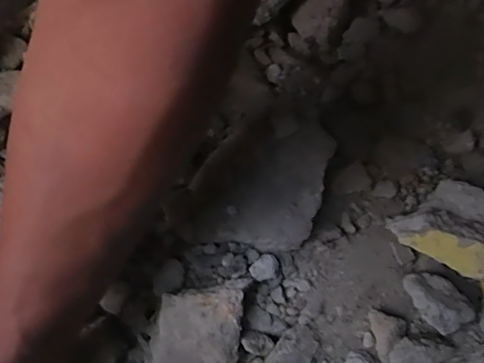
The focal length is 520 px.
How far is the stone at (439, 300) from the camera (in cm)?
31.8
